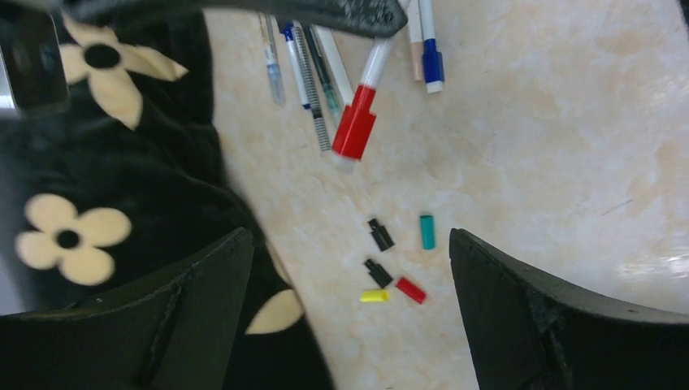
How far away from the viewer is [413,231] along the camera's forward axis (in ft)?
1.099

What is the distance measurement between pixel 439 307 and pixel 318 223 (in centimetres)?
15.9

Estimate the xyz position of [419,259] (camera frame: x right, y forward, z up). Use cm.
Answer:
(6.7, 33.8, -6.2)

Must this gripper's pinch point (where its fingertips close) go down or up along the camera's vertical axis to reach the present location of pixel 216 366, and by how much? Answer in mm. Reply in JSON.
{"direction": "down", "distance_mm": 35}

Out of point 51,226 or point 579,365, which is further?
point 51,226

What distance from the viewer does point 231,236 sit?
0.133m

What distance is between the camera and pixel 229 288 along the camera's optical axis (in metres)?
0.122

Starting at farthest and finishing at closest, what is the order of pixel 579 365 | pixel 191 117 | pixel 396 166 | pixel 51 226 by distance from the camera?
pixel 191 117 > pixel 51 226 > pixel 396 166 > pixel 579 365

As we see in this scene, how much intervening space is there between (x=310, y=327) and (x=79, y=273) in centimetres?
26.1

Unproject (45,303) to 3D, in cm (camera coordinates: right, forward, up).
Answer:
(-31.9, 36.4, -11.4)

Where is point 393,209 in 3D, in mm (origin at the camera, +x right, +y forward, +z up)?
(42, 342, -14)

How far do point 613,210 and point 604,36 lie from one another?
11.5 cm

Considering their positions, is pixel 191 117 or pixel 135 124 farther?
pixel 191 117

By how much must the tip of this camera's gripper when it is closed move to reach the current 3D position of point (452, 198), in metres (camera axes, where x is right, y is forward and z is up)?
(0.089, 0.156, 0.016)

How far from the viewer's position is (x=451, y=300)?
0.327 m

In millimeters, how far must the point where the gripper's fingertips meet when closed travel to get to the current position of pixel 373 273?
221

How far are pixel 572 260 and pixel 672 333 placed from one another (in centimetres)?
25.0

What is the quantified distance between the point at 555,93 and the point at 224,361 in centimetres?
26.0

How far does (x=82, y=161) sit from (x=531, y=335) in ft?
1.420

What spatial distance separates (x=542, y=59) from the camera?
245mm

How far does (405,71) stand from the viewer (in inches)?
11.98

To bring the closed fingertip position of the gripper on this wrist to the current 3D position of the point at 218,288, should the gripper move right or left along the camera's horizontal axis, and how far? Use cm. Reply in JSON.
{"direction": "left", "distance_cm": 4.2}

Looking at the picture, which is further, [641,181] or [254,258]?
[254,258]

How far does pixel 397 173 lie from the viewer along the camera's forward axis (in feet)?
1.086

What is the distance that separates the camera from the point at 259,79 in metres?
0.408

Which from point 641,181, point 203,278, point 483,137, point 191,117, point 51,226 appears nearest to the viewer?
point 203,278

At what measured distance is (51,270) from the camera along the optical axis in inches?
14.17
